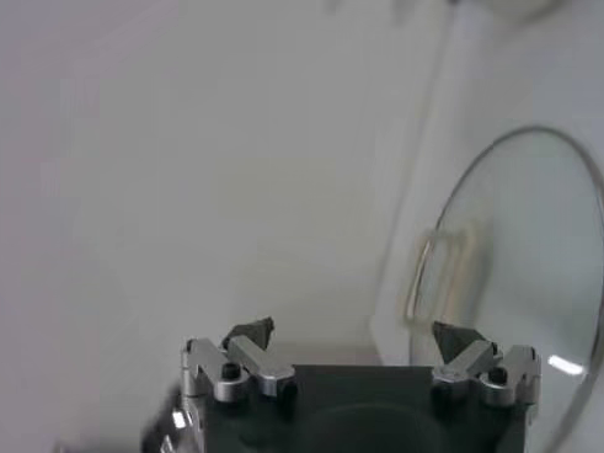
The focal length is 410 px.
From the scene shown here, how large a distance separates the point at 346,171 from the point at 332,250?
0.133 metres

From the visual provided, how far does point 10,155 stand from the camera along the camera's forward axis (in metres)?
0.655

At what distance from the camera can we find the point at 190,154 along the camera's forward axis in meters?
0.658

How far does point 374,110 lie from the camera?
0.656m

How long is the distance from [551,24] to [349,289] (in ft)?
1.572

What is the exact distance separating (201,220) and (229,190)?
68mm

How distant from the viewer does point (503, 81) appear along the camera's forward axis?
1.290 ft

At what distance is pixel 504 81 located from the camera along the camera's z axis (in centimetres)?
39.0

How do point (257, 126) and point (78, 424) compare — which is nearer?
point (257, 126)

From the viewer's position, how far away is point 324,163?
664 millimetres

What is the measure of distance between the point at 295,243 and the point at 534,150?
425 millimetres

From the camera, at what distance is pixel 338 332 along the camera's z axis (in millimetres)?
699

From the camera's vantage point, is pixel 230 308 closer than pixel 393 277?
No

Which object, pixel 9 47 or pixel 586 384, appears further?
pixel 9 47

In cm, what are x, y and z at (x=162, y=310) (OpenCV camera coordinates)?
(-22.7, 13.9, 68.6)

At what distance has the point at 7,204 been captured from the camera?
0.664 meters

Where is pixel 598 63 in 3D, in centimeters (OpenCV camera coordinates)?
(20.4, -11.3, 26.0)
